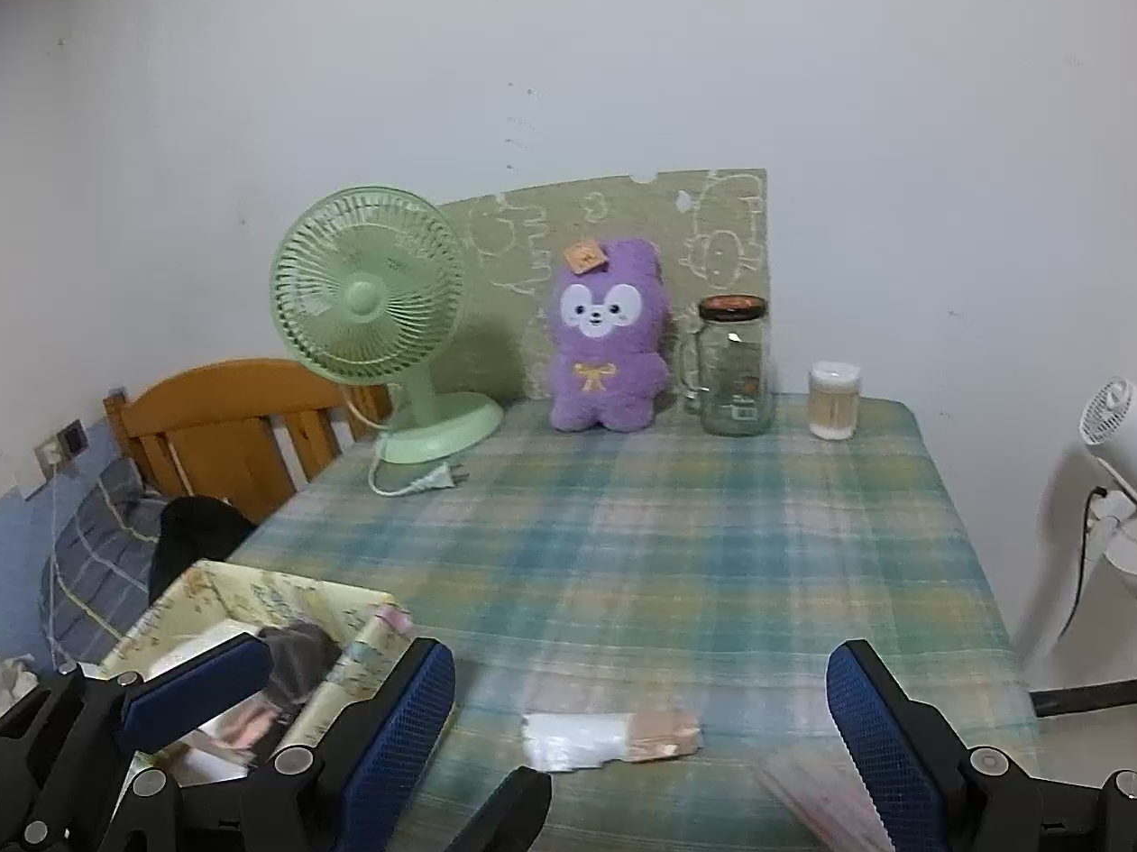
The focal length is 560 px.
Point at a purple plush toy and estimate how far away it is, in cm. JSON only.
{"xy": [604, 340], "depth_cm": 58.3}
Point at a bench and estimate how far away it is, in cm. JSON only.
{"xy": [690, 529], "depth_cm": 45.7}
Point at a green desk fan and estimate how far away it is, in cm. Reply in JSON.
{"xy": [374, 322], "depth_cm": 49.5}
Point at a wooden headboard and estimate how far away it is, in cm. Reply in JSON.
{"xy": [229, 430], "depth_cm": 86.2}
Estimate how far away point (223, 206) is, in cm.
63.7
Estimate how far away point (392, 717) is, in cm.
8.4
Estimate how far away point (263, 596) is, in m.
0.291
